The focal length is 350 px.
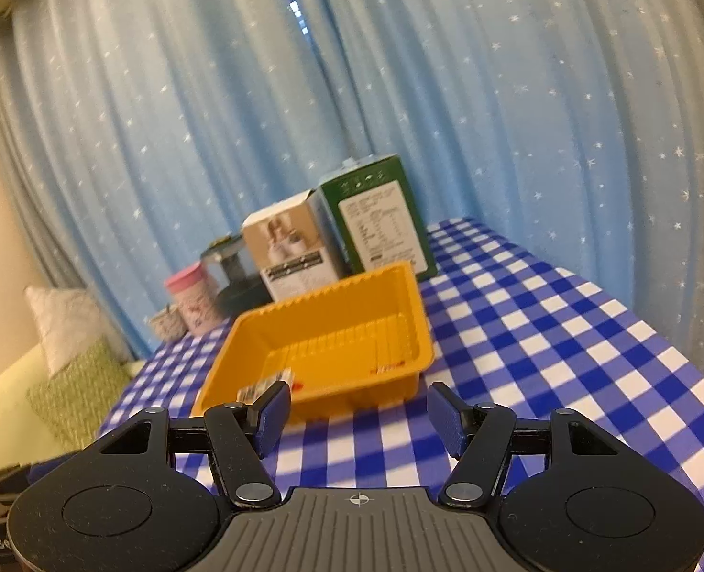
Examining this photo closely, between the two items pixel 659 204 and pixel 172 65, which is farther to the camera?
pixel 172 65

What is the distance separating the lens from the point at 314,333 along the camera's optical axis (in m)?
0.517

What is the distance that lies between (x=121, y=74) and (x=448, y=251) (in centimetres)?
107.0

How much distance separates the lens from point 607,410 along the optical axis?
0.231 m

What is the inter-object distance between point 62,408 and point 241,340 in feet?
3.336

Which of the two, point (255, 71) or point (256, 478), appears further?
point (255, 71)

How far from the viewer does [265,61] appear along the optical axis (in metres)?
0.669

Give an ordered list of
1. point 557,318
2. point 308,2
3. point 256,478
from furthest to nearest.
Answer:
point 308,2, point 557,318, point 256,478

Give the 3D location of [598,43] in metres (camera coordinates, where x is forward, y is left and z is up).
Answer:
(0.554, -0.585, 0.597)

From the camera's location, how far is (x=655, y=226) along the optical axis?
2.245 ft

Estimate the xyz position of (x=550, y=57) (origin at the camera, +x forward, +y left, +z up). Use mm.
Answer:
(602, -449, 532)

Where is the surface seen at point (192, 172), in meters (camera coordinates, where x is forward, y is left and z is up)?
(0.911, 0.454, 0.325)

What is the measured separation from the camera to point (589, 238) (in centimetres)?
77.7

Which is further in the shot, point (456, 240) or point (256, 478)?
point (456, 240)

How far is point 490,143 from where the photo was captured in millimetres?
742

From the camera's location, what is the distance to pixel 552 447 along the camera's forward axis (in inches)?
2.57

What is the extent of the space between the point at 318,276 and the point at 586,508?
24.29 inches

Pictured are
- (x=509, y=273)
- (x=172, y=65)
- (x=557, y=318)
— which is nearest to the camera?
(x=557, y=318)

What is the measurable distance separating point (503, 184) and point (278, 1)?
69.4 cm

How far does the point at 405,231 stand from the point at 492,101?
44.1 centimetres

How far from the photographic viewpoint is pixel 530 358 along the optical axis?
13.06 inches

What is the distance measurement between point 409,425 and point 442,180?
0.648 metres

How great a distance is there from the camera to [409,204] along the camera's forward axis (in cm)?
52.8
